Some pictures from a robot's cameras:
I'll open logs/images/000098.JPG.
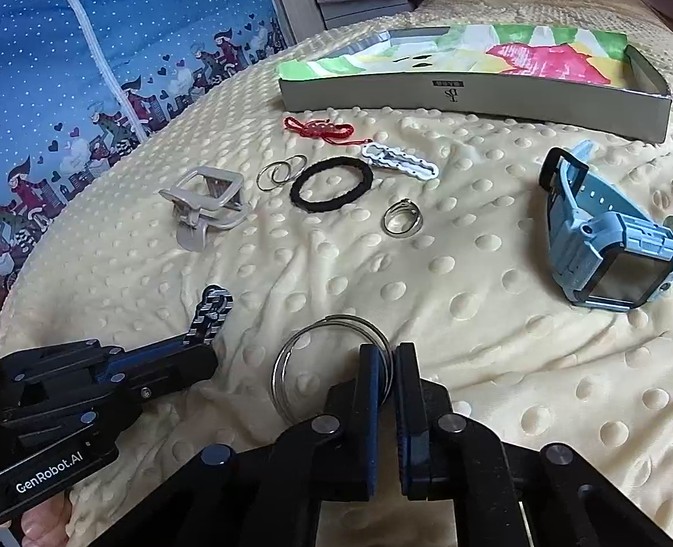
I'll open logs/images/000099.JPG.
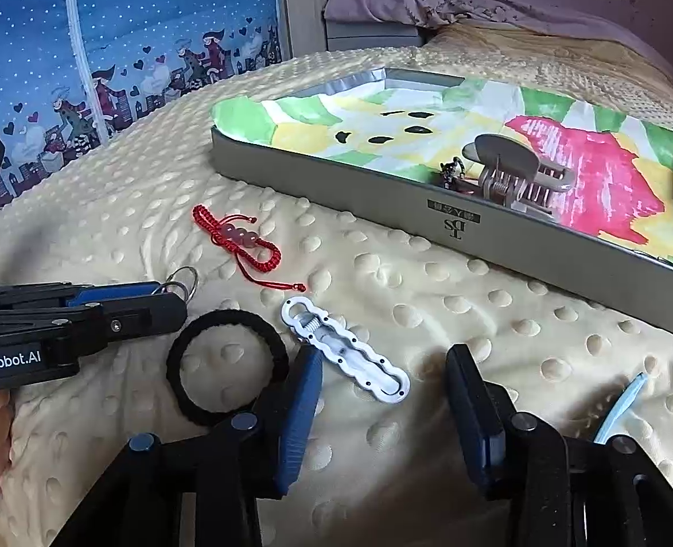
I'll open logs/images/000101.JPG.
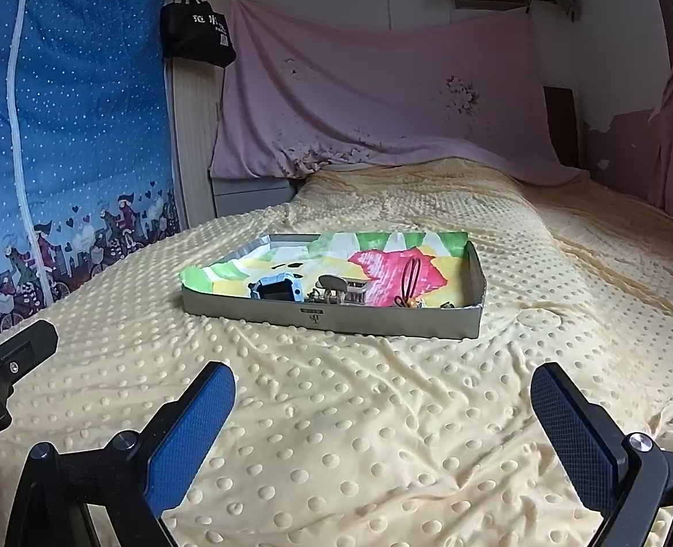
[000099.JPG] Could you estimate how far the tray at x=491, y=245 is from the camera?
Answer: It's 13.7cm away.
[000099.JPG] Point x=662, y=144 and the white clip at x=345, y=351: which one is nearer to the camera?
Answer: The white clip at x=345, y=351, by the look of it.
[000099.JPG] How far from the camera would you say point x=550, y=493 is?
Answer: Depth: 4.8cm.
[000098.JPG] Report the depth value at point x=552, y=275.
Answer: Roughly 12.0cm.
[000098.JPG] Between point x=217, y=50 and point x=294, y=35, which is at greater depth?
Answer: Point x=294, y=35.
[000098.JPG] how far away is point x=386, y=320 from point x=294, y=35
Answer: That's roughly 153.3cm.
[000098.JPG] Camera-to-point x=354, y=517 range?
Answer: Approximately 9.2cm.
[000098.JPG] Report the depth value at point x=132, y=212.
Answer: Depth: 28.0cm.
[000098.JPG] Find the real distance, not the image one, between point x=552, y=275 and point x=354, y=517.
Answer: Around 11.4cm.
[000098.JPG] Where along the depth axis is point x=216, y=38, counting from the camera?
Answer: It's 89.2cm away.
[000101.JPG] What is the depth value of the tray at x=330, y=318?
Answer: 34.3cm, roughly.
